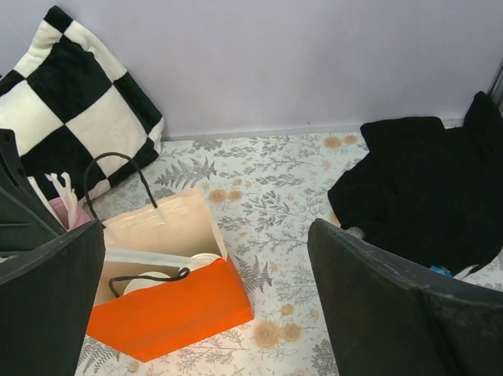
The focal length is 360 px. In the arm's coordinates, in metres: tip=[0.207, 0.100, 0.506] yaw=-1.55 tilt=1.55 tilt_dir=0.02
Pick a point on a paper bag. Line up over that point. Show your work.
Paper bag: at (161, 318)
Spot straight below the gripper: below the image
Gap right in the image ≈ -0.153 m
Gap up in the image ≈ 0.082 m
Image right, in the arm's axes = (cos(yaw), sin(yaw)) = (cos(-1.55), sin(-1.55)) = (0.021, -1.000)
Image up, in the arm's axes = (-sin(yaw), cos(yaw)) = (1.000, 0.021)
Move = gap right * image right + gap up * image up = -0.153 * (0.021, -1.000) + 0.082 * (1.000, 0.021) = (0.079, 0.155) m
Target = tip + move = (0.207, 0.100) + (0.079, 0.155) = (0.286, 0.255) m
Length of the move = sqrt(0.079^2 + 0.155^2) = 0.174 m
Lined up before the move (within 0.02 m)? 0.174 >= 0.02, so no
